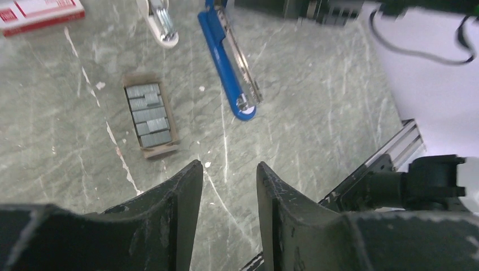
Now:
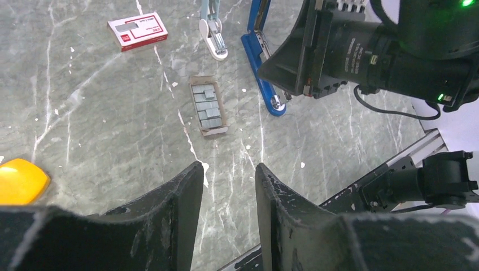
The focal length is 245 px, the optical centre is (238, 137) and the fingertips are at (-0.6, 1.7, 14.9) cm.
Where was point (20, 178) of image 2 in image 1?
out of view
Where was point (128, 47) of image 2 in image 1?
[15, 30]
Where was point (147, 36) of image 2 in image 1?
[48, 13]
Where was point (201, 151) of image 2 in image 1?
[142, 178]
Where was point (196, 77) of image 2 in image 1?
[132, 74]
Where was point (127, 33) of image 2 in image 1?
[10, 8]
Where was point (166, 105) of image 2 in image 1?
[88, 118]
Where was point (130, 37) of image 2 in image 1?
[17, 15]
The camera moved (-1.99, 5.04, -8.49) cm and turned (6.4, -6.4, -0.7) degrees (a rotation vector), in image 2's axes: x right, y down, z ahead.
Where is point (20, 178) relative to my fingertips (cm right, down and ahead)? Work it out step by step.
Same point in image 1: out of view, so can't triangulate
Depth by eye: about 23.0 cm
Right of the camera: about -20.9 cm
Down from the camera: about 4.0 cm
From the fingertips = (right, down, depth) - fingertips = (-20.9, 4.0, 23.0) - (-0.6, 1.7, 14.9) = (-20.3, 2.3, 8.1) cm
Between the fingers? no
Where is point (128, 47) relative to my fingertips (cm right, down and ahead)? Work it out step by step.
Same point in image 1: (15, 30)
Lens distortion: small
Without the rotation = (15, 30) rotated by (-6.4, 6.4, 0.7) degrees = (69, 66)
Shift in x = 69 - 128 = -59 px
Pixels from centre = 69 - 238 = -169 px
Depth = (focal length * move right - pixels from centre * move ahead) / shift = (245 * (-1.99) - (-169) * (-8.49)) / (-59) = (-487.55 - 1434.81) / (-59) = -1922.36 / (-59) = 32.6 cm
Right of the camera: about -14.8 cm
Down from the camera: about -12.1 cm
From the fingertips = (right, down, depth) - fingertips = (-14.8, -12.1, 32.6) - (-0.6, 1.7, 14.9) = (-14.2, -13.8, 17.7) cm
Between the fingers? no
